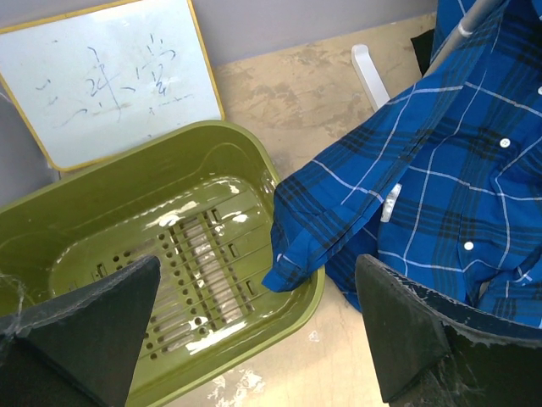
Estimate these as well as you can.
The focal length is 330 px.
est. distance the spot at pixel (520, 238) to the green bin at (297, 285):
0.31 meters
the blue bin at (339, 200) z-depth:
not in view
